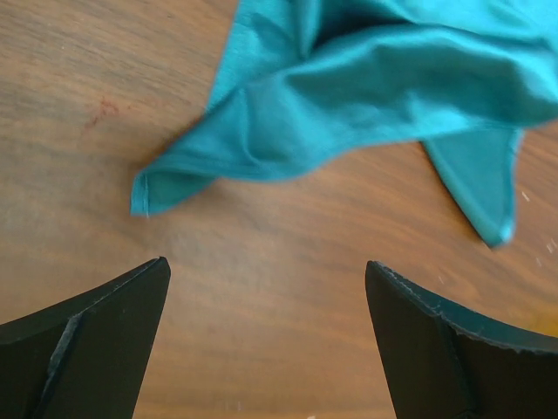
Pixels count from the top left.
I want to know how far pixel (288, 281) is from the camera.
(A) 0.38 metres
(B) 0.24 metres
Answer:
(B) 0.24 metres
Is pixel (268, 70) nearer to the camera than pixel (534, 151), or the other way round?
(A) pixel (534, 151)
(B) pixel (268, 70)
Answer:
(B) pixel (268, 70)
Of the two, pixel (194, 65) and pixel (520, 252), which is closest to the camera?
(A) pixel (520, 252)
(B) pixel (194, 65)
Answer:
(B) pixel (194, 65)
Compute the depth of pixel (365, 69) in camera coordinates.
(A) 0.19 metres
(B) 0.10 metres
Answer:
(A) 0.19 metres
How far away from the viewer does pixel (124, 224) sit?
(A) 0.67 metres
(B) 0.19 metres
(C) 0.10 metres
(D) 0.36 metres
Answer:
(B) 0.19 metres
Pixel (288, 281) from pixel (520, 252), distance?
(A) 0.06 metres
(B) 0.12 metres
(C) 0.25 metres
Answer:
(C) 0.25 metres
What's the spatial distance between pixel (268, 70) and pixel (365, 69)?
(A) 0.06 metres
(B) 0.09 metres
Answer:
(A) 0.06 metres
